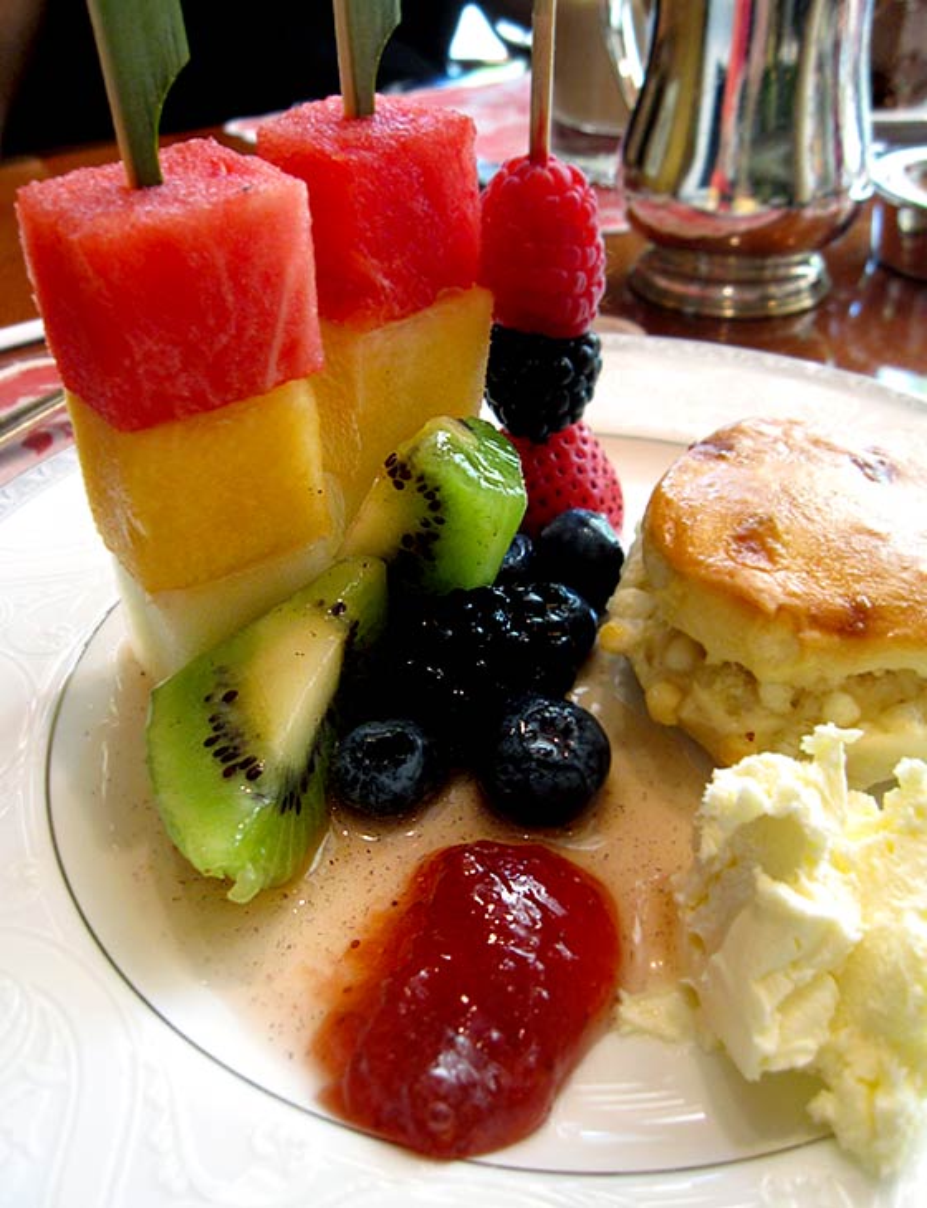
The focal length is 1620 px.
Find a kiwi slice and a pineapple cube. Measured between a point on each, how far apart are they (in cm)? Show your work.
Kiwi slice: at (262, 730), depth ≈ 19.2 cm
Pineapple cube: at (207, 487), depth ≈ 19.7 cm
Difference in the image plane ≈ 3.0 cm
Depth difference = 19.7 − 19.2 = 0.5 cm
Distance = √(difference in the image plane² + depth difference²) = √(3.0² + 0.5²) = 3.0 cm
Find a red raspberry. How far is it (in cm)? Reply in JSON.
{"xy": [542, 247], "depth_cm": 21.5}
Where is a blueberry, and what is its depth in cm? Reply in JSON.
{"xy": [545, 762], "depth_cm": 19.5}
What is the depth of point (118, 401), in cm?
18.7
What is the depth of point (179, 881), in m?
0.190
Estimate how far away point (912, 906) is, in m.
0.168
